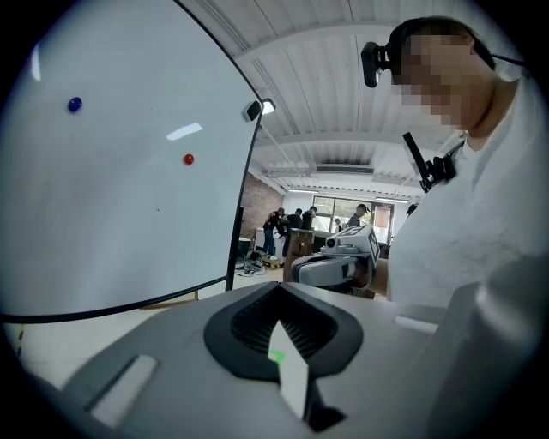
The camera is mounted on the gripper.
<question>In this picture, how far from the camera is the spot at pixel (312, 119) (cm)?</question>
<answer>179.3</answer>
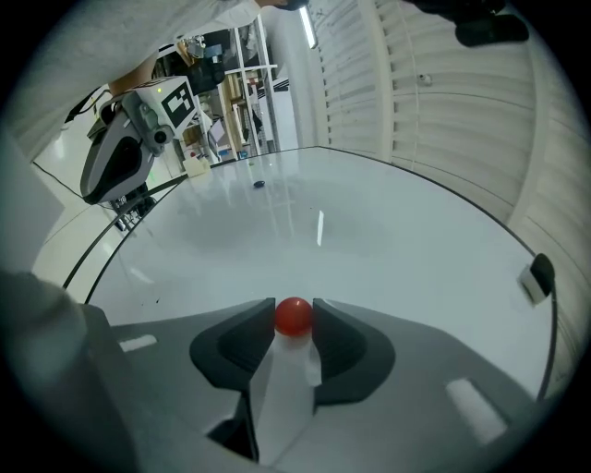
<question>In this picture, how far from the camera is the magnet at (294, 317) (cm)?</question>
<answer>10.6</answer>
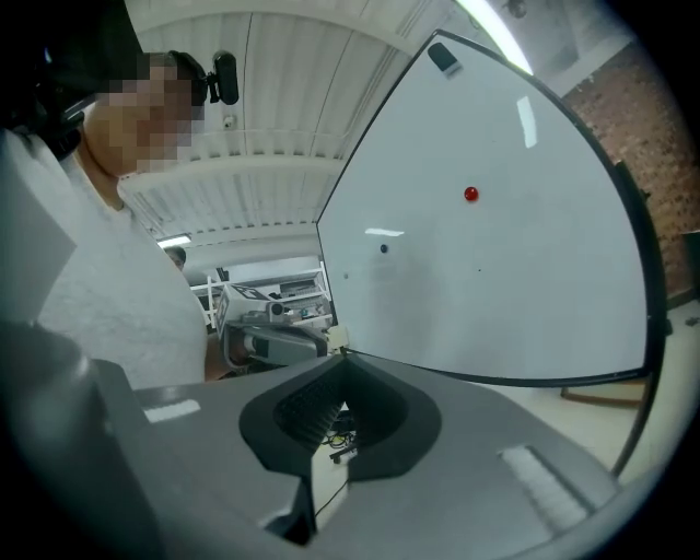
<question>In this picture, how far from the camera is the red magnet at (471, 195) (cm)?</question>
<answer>28.5</answer>
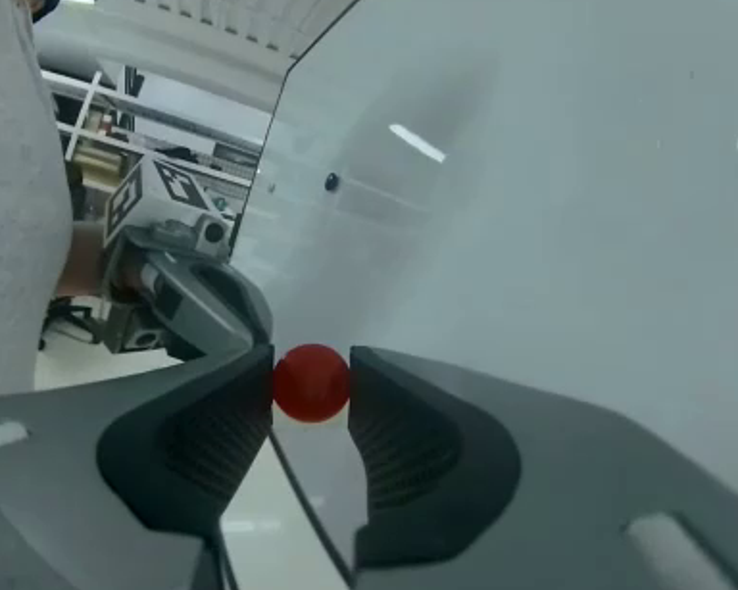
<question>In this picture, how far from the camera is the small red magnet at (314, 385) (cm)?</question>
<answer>11.4</answer>
